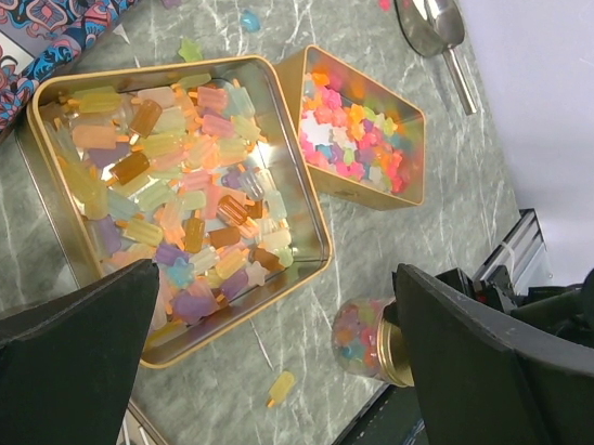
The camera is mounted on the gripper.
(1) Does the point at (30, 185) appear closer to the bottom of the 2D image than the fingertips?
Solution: No.
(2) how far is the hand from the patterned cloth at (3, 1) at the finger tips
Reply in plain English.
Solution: Approximately 267 mm.
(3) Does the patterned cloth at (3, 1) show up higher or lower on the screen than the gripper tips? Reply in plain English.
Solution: In the image, the patterned cloth at (3, 1) appears higher than the gripper tips.
